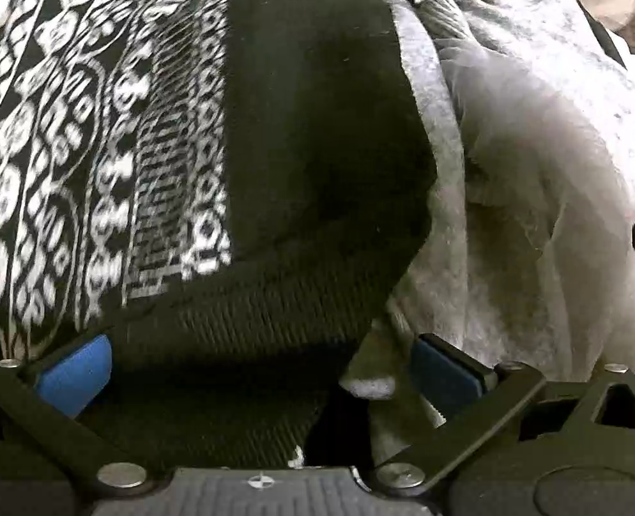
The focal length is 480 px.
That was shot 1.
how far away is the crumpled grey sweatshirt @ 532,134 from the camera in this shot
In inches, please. 6.6
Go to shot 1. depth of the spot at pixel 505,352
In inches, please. 6.3
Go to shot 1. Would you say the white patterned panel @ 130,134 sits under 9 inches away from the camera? Yes.
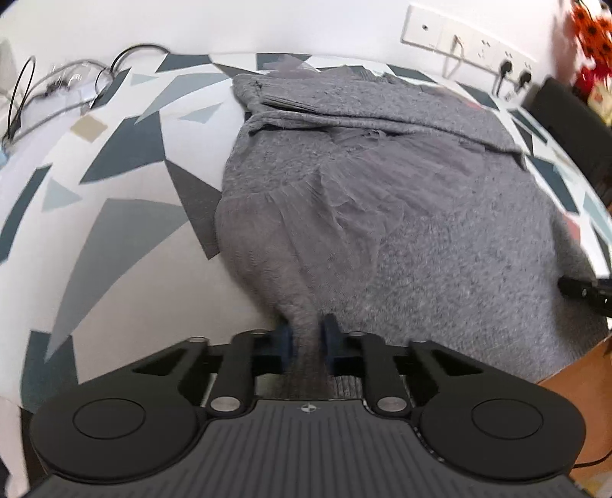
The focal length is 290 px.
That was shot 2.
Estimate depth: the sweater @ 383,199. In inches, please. 8.8
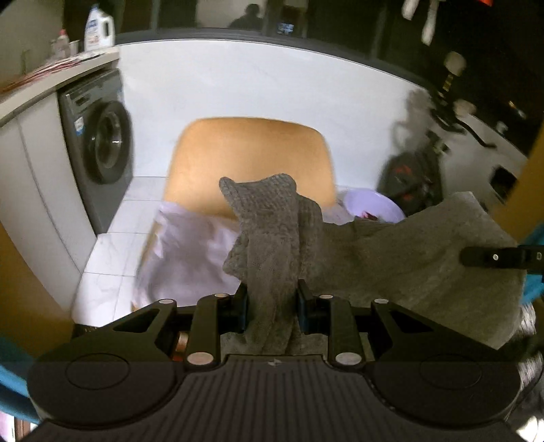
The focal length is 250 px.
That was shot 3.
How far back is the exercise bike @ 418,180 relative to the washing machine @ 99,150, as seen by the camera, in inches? 13.4
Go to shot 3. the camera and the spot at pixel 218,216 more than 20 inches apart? Yes.
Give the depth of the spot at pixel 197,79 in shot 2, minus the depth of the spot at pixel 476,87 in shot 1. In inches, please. 7.2
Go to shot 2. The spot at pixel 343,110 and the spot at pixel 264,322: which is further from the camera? spot at pixel 343,110
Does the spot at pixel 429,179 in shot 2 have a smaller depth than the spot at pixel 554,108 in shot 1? No.
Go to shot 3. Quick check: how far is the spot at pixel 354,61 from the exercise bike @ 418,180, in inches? 34.7
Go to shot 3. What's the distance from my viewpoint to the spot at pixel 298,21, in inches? 46.9
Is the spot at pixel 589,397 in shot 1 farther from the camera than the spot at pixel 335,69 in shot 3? No.
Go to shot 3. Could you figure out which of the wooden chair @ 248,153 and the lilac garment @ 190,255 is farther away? wooden chair
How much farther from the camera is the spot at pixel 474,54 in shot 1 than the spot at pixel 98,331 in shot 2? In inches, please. 1.7
